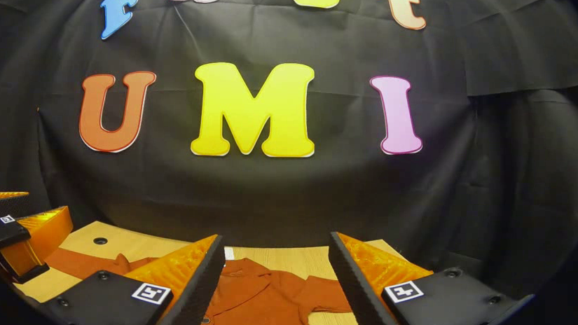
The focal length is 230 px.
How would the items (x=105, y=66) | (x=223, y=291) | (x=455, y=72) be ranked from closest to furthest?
1. (x=223, y=291)
2. (x=105, y=66)
3. (x=455, y=72)

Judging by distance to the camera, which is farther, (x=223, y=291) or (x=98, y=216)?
(x=98, y=216)

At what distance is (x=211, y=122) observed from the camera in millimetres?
627

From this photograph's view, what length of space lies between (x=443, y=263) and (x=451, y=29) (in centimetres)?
130.3

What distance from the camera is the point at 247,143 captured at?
25.42 inches

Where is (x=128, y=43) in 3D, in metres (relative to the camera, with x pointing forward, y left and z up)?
(0.525, 0.555, 0.446)

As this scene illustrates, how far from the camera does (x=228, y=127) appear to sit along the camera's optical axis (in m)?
0.638

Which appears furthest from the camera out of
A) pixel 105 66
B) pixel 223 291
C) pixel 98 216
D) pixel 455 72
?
pixel 455 72

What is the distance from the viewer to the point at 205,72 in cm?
61.4

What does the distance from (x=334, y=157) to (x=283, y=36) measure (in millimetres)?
485

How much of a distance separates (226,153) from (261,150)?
0.103 metres

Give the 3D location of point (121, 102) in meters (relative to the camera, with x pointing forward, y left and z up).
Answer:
(0.548, 0.532, 0.199)

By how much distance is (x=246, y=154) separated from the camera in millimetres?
650

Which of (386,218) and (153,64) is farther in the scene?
(386,218)

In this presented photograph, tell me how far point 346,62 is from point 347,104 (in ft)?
0.557

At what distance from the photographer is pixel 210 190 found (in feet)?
2.107

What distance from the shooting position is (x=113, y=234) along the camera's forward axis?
0.580m

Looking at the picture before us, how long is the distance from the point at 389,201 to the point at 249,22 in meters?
0.868

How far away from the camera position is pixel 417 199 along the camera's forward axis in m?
0.773

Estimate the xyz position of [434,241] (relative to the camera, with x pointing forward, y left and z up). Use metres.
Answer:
(0.829, -0.673, -0.436)

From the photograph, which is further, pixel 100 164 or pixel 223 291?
pixel 100 164

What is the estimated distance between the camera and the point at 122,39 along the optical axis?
1.689ft

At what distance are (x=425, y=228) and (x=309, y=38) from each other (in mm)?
971
